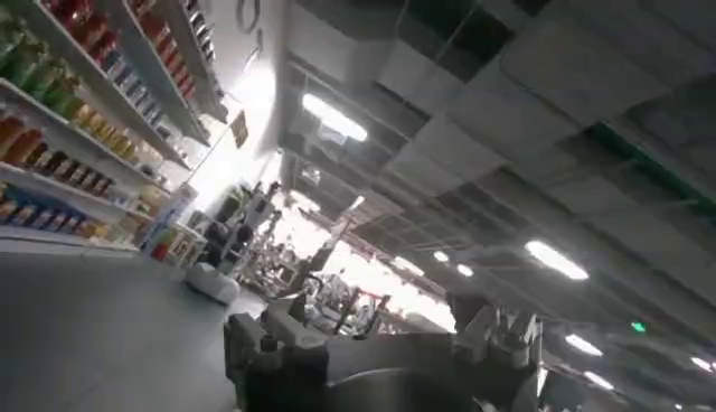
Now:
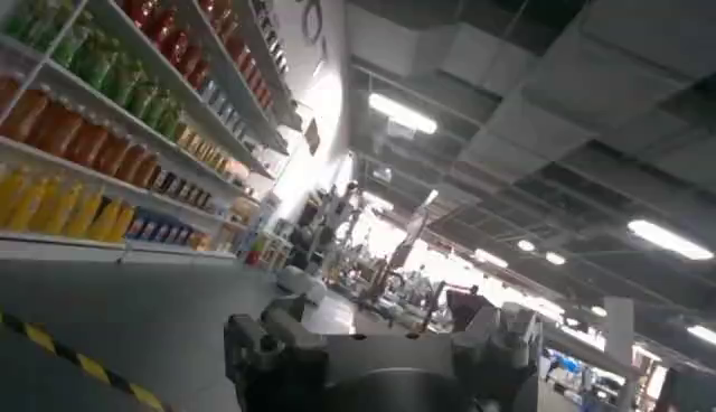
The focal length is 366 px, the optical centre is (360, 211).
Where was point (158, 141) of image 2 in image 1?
[44, 115]
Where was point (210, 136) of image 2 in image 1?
[116, 117]
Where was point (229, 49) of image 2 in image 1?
[145, 26]
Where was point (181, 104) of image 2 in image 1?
[80, 78]
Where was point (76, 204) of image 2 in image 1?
out of view
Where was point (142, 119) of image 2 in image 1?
[23, 88]
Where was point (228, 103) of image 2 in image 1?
[141, 84]
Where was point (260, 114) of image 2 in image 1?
[178, 100]
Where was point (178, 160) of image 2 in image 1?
[71, 139]
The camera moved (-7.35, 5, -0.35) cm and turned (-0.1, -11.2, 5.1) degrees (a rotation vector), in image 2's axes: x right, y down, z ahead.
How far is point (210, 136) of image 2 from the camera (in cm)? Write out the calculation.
Match in image 1: (116, 117)
Lens distortion: small
Without the rotation = (116, 117) rotated by (0.1, 11.2, -5.1) degrees = (202, 143)
Shift in x = 202 - 210 = -8 px, too small to triangulate
Estimated depth ≈ 284.8 cm
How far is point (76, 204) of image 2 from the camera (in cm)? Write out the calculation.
Match in image 1: out of view, so can't triangulate
Estimated depth ≈ 173.4 cm
